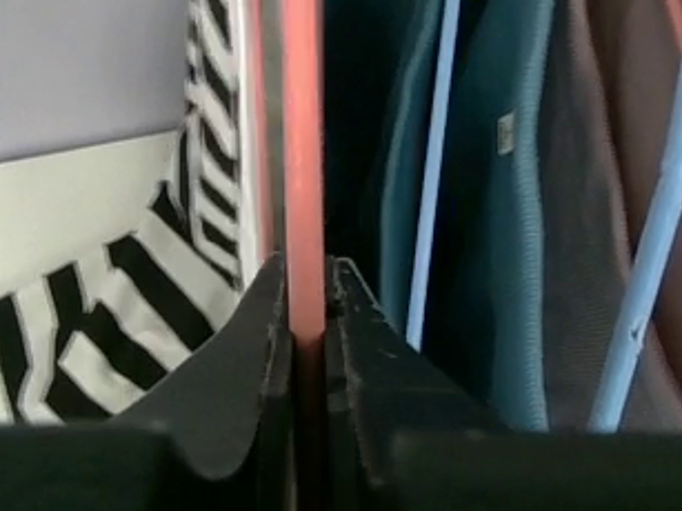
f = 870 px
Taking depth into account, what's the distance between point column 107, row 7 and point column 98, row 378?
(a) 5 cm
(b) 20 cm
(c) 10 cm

(b) 20 cm

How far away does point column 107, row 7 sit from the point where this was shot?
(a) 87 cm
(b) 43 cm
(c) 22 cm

(b) 43 cm

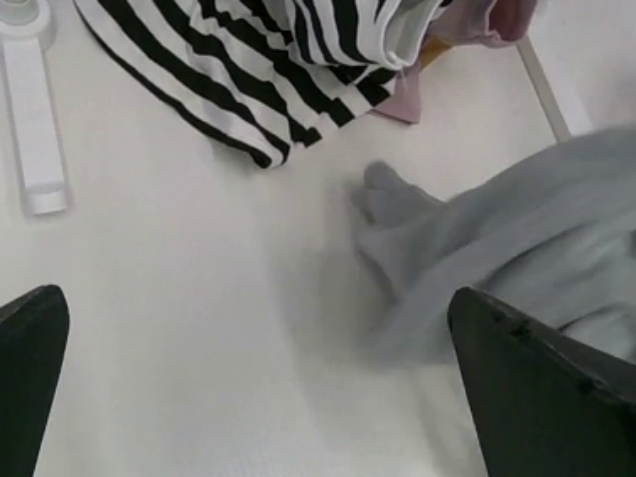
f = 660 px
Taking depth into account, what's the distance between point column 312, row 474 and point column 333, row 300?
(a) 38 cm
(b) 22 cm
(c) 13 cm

(c) 13 cm

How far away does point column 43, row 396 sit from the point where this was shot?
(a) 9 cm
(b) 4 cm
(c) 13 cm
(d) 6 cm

(c) 13 cm

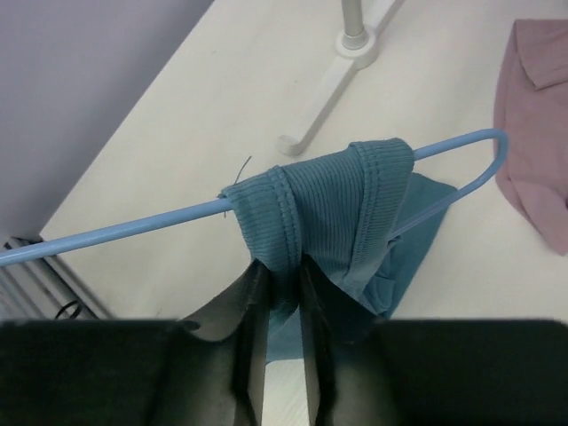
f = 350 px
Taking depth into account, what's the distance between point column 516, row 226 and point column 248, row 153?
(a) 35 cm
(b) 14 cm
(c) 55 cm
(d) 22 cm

(a) 35 cm

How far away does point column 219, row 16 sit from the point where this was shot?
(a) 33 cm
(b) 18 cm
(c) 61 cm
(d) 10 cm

(c) 61 cm

